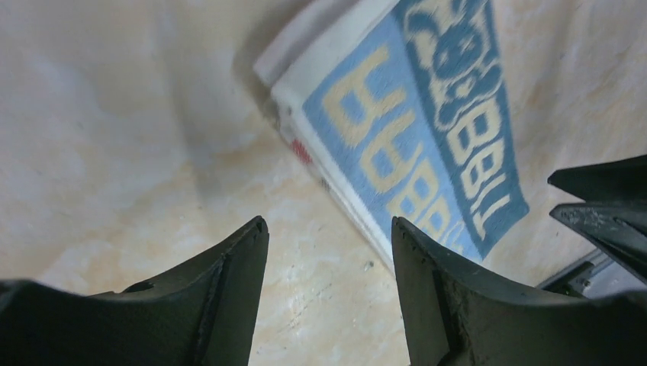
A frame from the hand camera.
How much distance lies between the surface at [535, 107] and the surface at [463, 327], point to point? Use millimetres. 274 millimetres or so.
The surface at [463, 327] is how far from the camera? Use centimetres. Its depth is about 7.0 centimetres.
